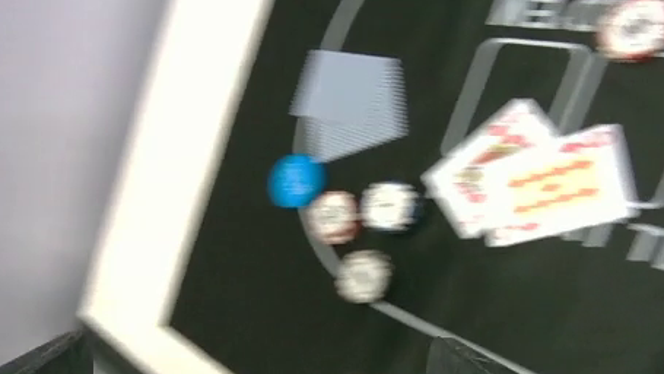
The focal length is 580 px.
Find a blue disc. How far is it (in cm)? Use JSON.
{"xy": [295, 180], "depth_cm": 52.8}
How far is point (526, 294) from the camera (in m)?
0.388
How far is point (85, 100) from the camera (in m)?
0.723
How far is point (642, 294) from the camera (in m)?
0.342
